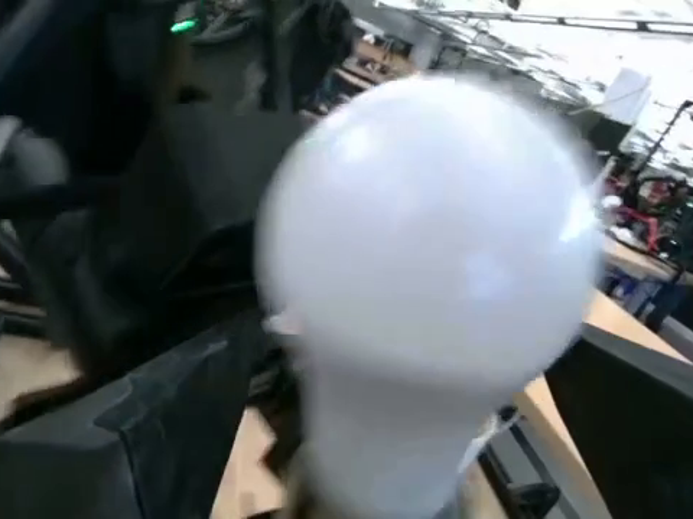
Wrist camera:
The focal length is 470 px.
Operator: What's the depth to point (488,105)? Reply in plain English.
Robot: 7.0 cm from the camera.
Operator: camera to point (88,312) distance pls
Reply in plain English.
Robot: 13.3 cm or so.
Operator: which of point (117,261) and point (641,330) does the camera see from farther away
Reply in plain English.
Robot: The more distant is point (641,330).
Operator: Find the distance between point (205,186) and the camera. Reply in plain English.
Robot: 10.9 cm or so.
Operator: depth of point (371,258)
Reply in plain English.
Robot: Looks like 6.9 cm.
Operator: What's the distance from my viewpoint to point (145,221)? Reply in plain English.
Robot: Somewhere near 12.0 cm.
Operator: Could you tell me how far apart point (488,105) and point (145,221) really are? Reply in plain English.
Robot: Best guess: 8.9 cm.
